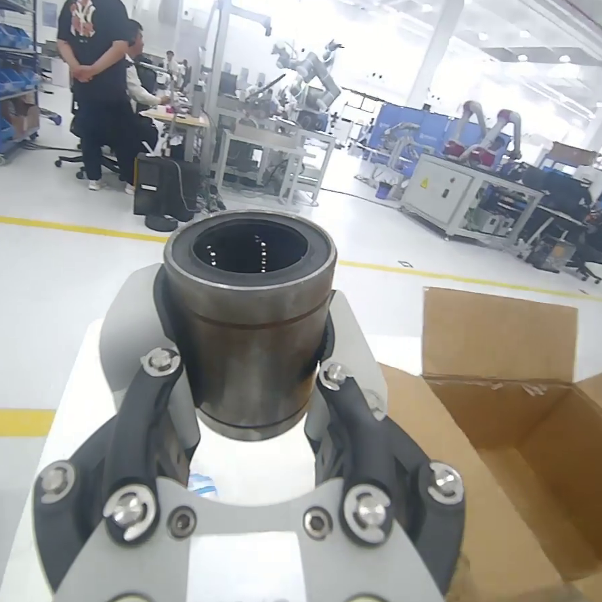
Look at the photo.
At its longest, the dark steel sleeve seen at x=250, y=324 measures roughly 8 cm.
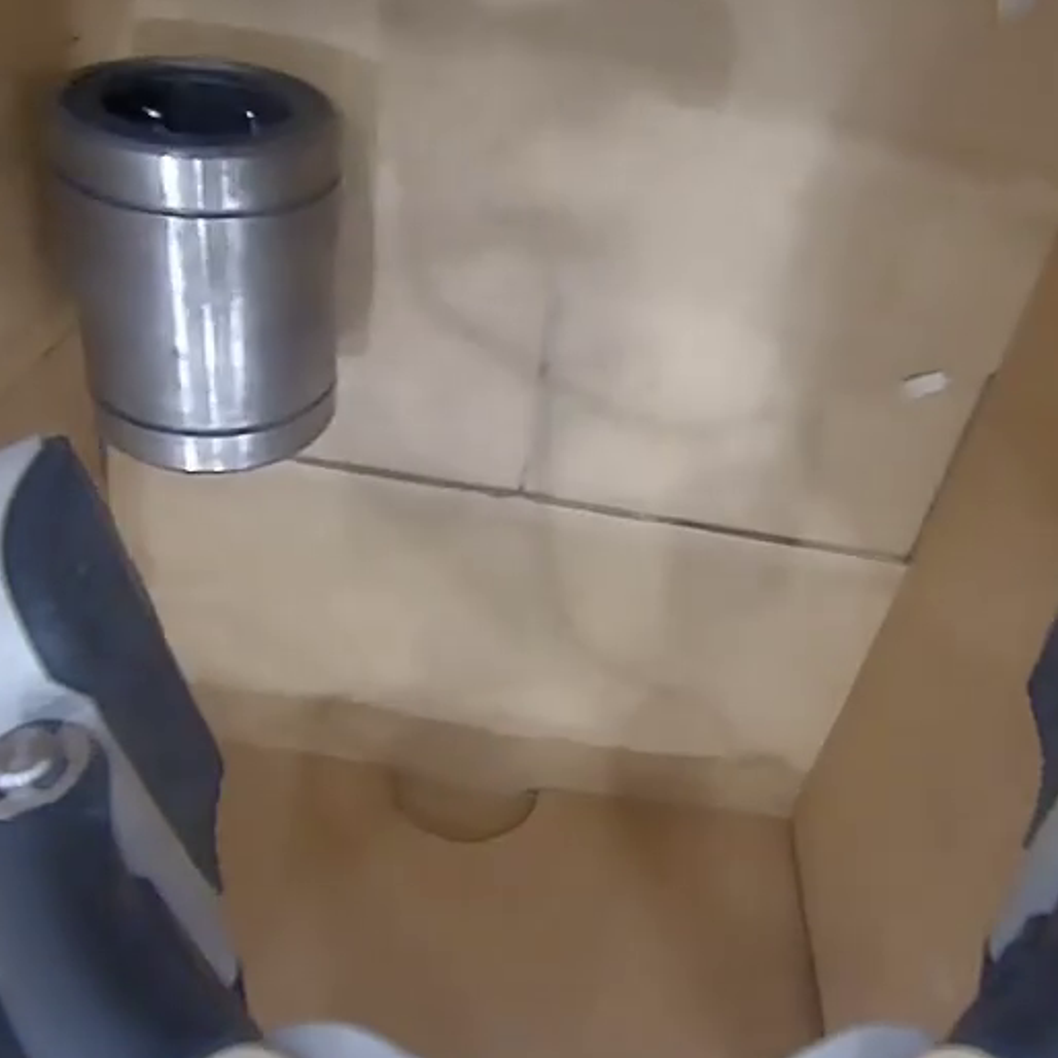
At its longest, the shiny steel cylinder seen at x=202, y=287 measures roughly 8 cm.
